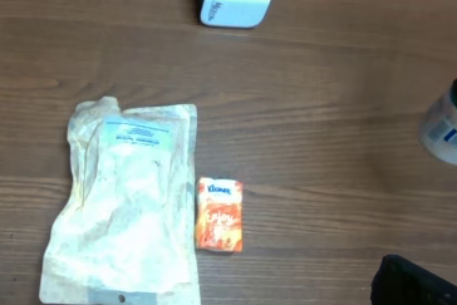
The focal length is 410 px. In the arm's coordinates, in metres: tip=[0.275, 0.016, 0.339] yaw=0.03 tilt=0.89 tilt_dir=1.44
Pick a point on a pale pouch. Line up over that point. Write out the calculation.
Pale pouch: at (119, 259)
Going straight down, the gripper lands at: (107, 298)
Gap right in the picture ≈ 0.009 m
Gap up in the picture ≈ 0.037 m
Picture right, in the arm's axes = (cos(yaw), sin(yaw)) = (cos(0.03), sin(0.03)) = (1.000, 0.030)
Picture up, in the arm's axes = (-sin(yaw), cos(yaw)) = (-0.030, 1.000)
Move = gap right × picture right + gap up × picture up = 0.009 × (1.000, 0.030) + 0.037 × (-0.030, 1.000) = (0.008, 0.037) m
New position = tip + move = (0.275, 0.016) + (0.008, 0.037) = (0.283, 0.053) m
Length of the move = √(0.008² + 0.037²) = 0.038 m
Lined up before the move (within 0.02 m)? 0.038 ≥ 0.02, so no
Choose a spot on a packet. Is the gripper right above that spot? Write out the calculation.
Packet: at (220, 191)
Going straight down, the gripper lands at: (107, 298)
Gap right in the picture ≈ 0.112 m
Gap up in the picture ≈ 0.110 m
Picture right, in the arm's axes = (cos(yaw), sin(yaw)) = (cos(0.03), sin(0.03)) = (1.000, 0.030)
Picture up, in the arm's axes = (-sin(yaw), cos(yaw)) = (-0.030, 1.000)
Move = gap right × picture right + gap up × picture up = 0.112 × (1.000, 0.030) + 0.110 × (-0.030, 1.000) = (0.109, 0.113) m
New position = tip + move = (0.275, 0.016) + (0.109, 0.113) = (0.384, 0.129) m
Length of the move = √(0.109² + 0.113²) = 0.157 m
Lined up (within 0.02 m)? 0.157 ≥ 0.02, so no
